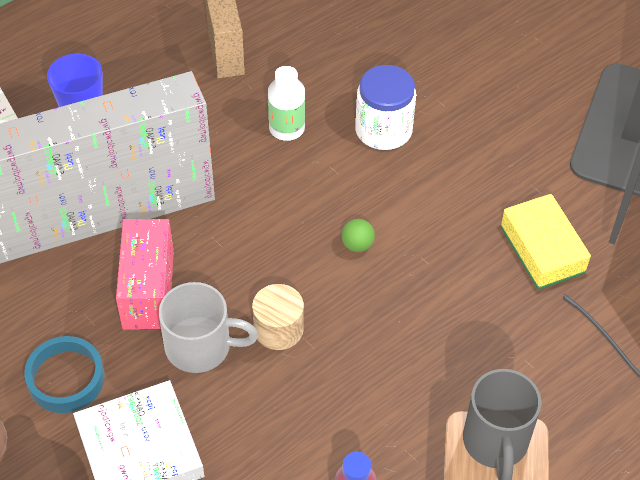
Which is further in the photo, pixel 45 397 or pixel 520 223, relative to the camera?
pixel 520 223

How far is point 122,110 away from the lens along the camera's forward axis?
155.1 cm

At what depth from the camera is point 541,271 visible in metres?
1.61

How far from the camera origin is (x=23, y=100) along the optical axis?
71.49 inches

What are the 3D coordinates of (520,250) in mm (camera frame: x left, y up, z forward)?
(-256, -13, 1656)

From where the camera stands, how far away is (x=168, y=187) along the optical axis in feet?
5.45

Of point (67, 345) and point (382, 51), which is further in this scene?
point (382, 51)

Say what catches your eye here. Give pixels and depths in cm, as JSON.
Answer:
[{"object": "mug", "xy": [198, 319], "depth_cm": 160.7}, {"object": "bottle", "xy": [286, 105], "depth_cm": 172.0}]

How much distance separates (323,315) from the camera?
1618mm

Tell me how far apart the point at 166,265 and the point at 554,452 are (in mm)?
513

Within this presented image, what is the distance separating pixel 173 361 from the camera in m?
1.56

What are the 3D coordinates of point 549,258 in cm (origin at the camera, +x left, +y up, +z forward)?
(-28.7, -2.3, 162.3)

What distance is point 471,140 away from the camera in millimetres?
1783

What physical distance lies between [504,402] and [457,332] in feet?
0.93

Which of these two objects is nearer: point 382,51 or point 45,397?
point 45,397

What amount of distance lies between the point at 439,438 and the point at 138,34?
765 millimetres

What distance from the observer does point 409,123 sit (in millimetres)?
1744

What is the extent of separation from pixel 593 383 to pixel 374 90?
0.47 metres
